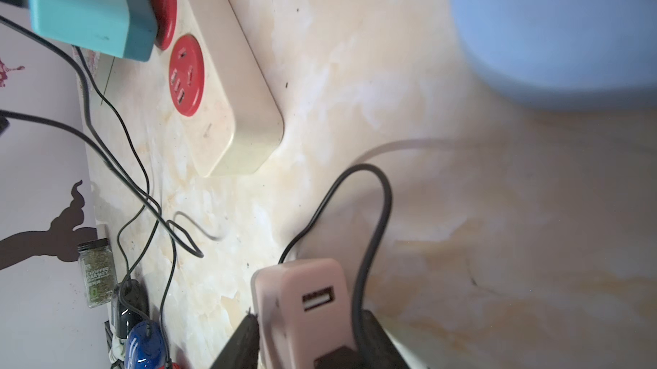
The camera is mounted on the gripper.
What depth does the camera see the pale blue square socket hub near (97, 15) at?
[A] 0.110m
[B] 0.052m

A

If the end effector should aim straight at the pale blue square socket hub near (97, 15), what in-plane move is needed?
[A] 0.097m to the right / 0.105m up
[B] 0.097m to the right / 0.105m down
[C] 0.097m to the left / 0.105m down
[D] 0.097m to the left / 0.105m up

D

